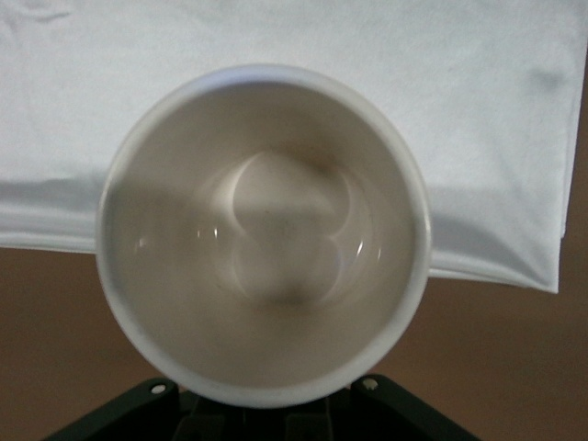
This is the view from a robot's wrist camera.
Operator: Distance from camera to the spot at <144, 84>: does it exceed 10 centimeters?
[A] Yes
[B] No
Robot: A
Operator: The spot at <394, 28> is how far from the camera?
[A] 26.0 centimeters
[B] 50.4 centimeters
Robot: A
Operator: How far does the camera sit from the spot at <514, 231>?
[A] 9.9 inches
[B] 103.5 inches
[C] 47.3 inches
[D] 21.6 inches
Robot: A
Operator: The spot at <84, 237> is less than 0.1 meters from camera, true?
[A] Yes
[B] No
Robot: B
